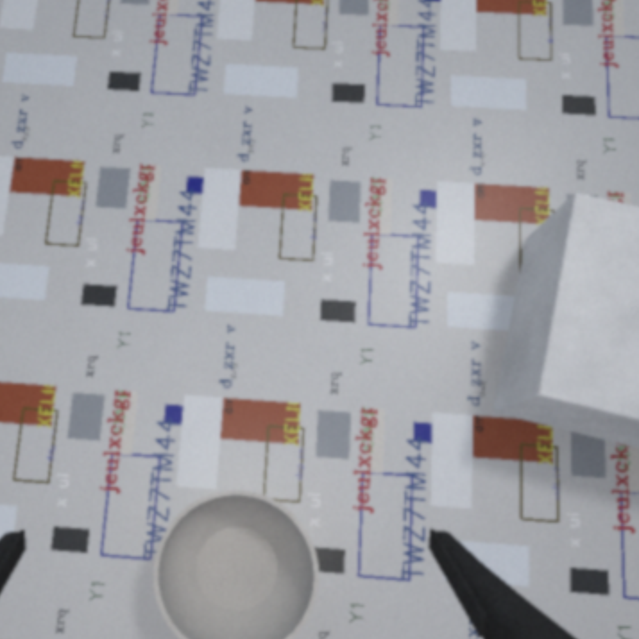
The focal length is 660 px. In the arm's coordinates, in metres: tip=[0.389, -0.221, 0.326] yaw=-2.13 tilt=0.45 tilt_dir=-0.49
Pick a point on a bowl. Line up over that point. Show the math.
Bowl: at (235, 575)
Where the gripper would land: (243, 511)
Offset right in the image ≈ -0.005 m
Offset up in the image ≈ -0.042 m
Image right, in the arm's axes = (cos(yaw), sin(yaw)) = (cos(-2.13), sin(-2.13)) = (-0.531, -0.848)
Image up, in the arm's axes = (-sin(yaw), cos(yaw)) = (0.848, -0.531)
Move = offset right × image right + offset up × image up = -0.005 × (-0.531, -0.848) + (-0.042) × (0.848, -0.531) = (-0.033, 0.027) m
Target = tip + move = (0.389, -0.221) + (-0.033, 0.027) = (0.356, -0.194) m
Length of the move = √((-0.033)² + 0.027²) = 0.043 m
Lined up before moving (within 0.02 m)? 0.043 ≥ 0.02, so no
